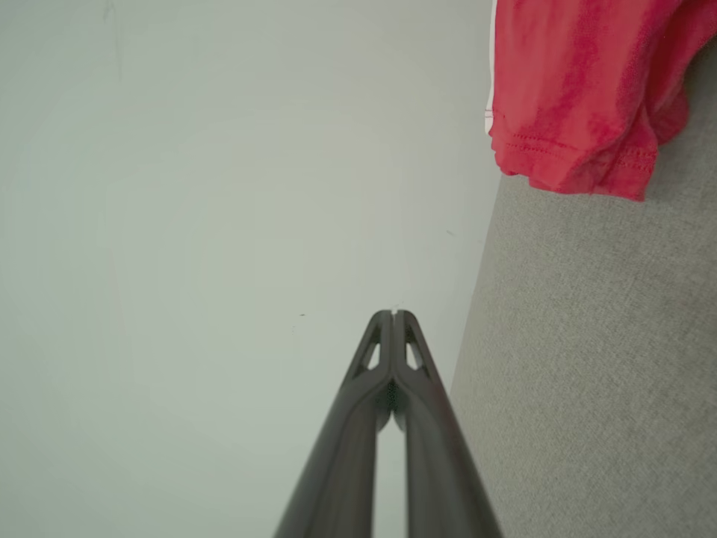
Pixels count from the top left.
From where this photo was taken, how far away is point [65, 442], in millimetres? about 637 mm
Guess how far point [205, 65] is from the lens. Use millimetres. about 474 mm
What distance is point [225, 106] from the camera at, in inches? about 19.2 in
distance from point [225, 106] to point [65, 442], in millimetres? about 605 mm
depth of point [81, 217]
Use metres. about 0.527 m
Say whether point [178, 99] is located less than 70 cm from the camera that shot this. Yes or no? yes
